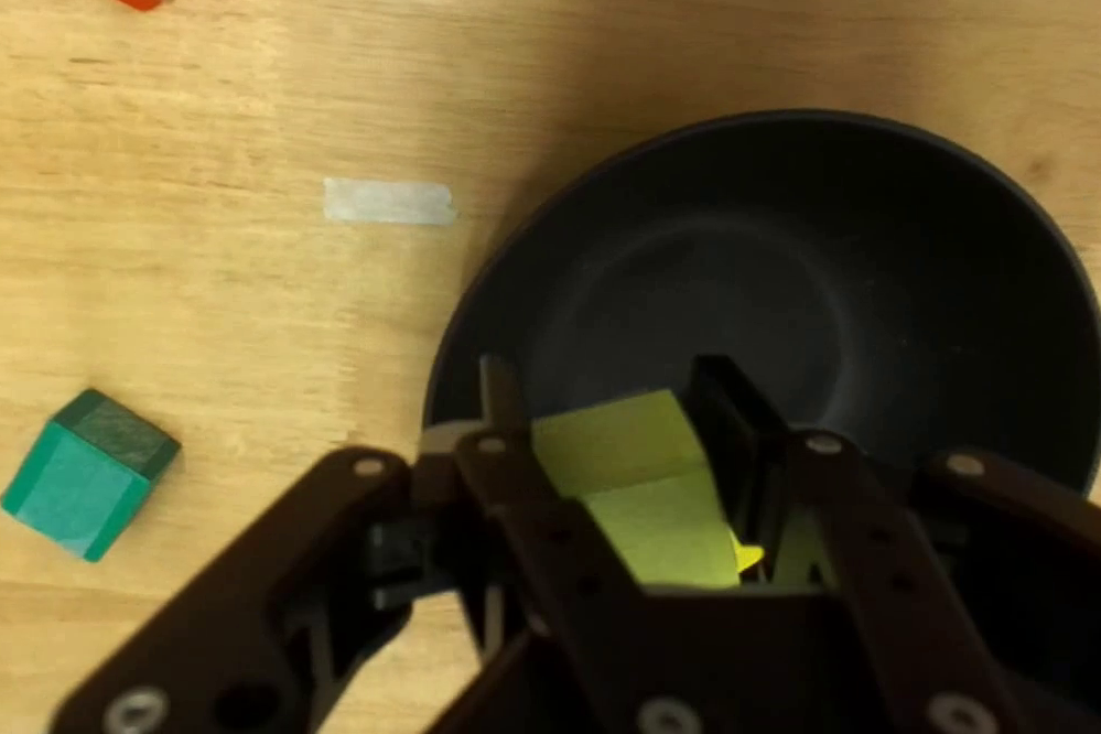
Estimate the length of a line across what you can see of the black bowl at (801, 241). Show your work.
Real size ~ 14.2 cm
Opposite edges: (497, 254), (1100, 315)
Size in the image = sqrt((1100 - 497)**2 + (315 - 254)**2) = 606 px
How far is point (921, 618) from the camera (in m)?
0.081
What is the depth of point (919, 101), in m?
0.240
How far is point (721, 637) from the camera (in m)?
0.088
